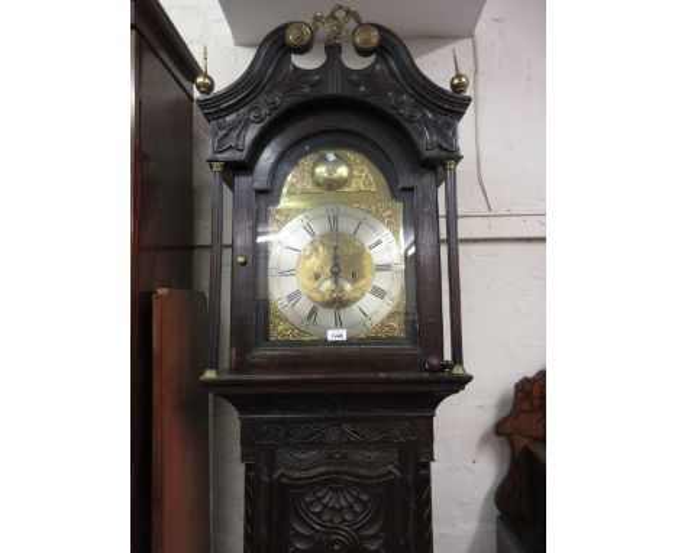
Out of the spot at pixel (528,420) and the brass ball finial seen at (204,77), which is closer in?
the brass ball finial seen at (204,77)
What's the range from the camera to the brass spandrel seen at (284,327)? No need to be exact.
about 1.5 m
If you measured straight from the engraved brass dial centre seen at (335,271) to the spot at pixel (487,115) with a ruler, what would you get? No need to be exact.
about 0.7 m
camera to the engraved brass dial centre seen at (335,271) distance pls
No need to be exact.
about 1.5 m
Tell me which of the spot at pixel (273,97) and the spot at pixel (487,115) sits nearer to the lens.
the spot at pixel (273,97)
How far is the spot at pixel (513,16) from me, looking through this camera? No need to be exact.
about 1.8 m
